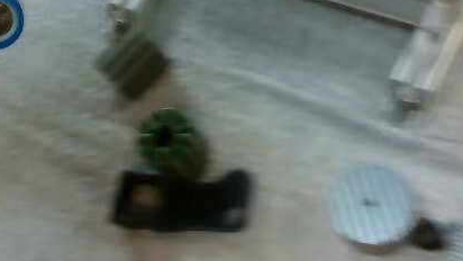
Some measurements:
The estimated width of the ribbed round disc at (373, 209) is 2in.
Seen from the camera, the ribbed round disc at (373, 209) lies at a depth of 16in.
